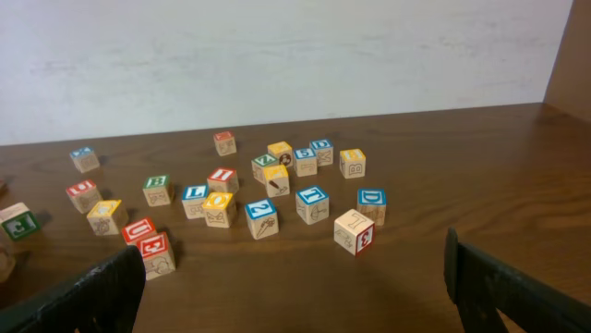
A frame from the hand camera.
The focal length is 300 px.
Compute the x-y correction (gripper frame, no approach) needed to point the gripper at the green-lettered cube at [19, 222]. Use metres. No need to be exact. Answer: Go 0.33 metres left and 0.14 metres down.
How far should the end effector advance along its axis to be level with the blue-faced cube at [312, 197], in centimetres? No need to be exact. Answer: Estimated 23 centimetres.
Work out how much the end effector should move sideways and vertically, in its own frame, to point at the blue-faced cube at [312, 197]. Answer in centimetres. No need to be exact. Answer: It's 2 centimetres right and 11 centimetres down in the gripper's frame.
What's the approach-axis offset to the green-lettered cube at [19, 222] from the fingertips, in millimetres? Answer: Around 223 millimetres to go.
